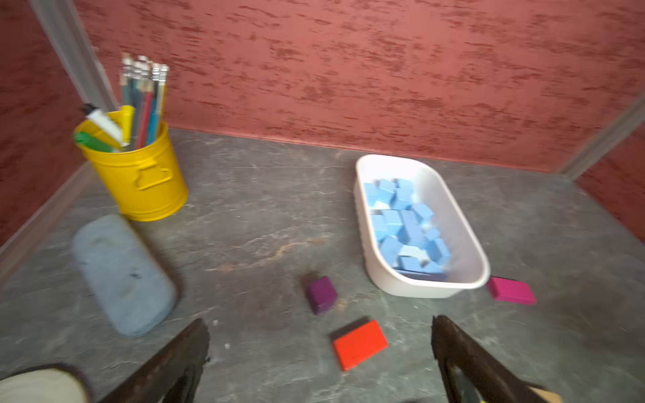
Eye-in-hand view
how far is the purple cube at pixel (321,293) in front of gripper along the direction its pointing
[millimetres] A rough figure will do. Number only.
138
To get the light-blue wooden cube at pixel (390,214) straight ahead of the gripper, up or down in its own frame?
down
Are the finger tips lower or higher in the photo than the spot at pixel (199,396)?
higher
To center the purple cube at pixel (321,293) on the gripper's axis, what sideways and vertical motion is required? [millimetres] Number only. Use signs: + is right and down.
[2, 134]
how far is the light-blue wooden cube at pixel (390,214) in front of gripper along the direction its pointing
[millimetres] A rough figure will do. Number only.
269
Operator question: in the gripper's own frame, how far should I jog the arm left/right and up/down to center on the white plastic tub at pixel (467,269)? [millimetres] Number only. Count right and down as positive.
[215, 145]
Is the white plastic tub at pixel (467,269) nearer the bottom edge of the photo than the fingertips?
no
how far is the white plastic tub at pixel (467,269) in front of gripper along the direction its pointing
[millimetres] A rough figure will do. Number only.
189
